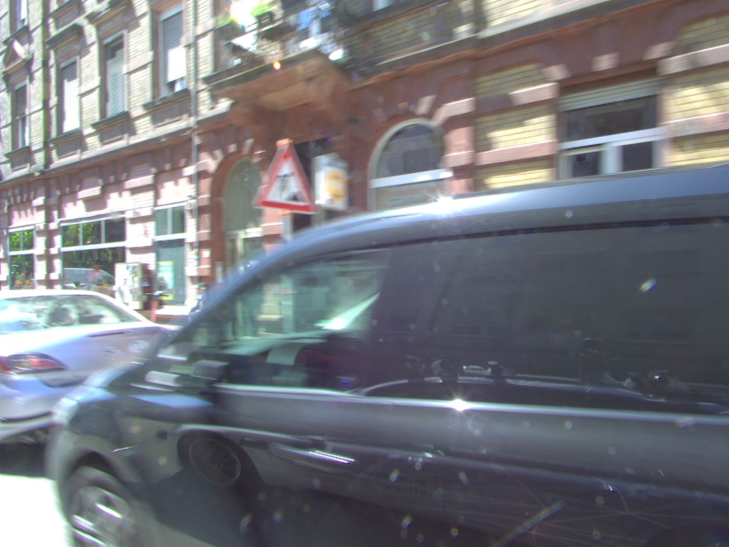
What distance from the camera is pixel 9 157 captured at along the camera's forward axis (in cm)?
1552

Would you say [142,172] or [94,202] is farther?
[94,202]

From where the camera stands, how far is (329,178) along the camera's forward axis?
25.2ft

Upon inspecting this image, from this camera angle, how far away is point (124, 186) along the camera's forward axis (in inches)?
462

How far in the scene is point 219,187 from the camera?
10.3 m

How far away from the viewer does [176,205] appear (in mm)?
10479

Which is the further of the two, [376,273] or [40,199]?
[40,199]

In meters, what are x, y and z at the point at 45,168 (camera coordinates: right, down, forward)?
(-9.42, -2.99, 14.38)

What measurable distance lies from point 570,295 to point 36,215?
1694cm

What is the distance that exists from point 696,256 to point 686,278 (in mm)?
59

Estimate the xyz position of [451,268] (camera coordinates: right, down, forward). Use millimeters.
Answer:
(271, -15, 1411)

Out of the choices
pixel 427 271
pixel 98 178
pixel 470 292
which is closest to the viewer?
pixel 470 292

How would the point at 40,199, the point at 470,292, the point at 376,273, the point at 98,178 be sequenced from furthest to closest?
the point at 40,199, the point at 98,178, the point at 376,273, the point at 470,292

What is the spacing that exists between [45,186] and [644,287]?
55.3ft

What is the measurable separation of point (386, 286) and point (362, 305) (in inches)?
4.8

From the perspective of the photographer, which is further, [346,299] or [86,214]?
[86,214]

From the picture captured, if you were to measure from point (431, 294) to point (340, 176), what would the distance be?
638 cm

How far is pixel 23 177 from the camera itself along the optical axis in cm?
1469

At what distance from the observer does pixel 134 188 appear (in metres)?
11.6

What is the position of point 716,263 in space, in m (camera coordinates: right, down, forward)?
(0.85, -0.02, 1.05)

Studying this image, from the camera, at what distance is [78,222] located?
1326cm

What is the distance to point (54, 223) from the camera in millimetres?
14023

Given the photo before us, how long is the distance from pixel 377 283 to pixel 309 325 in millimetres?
2142
